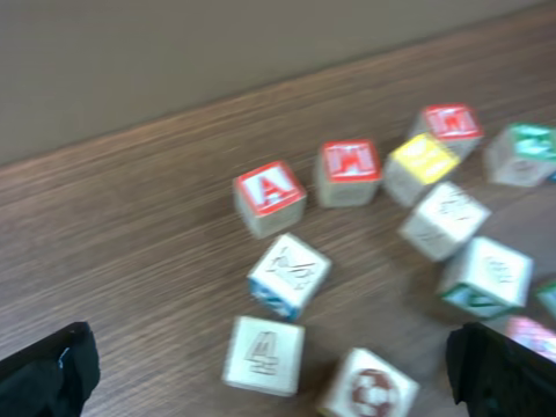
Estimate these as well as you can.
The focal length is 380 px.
**Question:** If you measured from the camera, would the point at 290,42 or the point at 160,283 be closer?
**Answer:** point at 160,283

**Question:** Could you tell me how far apart the point at 351,182 and the point at 33,353 really are (inches)?
**Answer:** 7

**Question:** How long would a straight line from the point at 184,152 to the point at 275,257 be (inches)?
**Answer:** 5

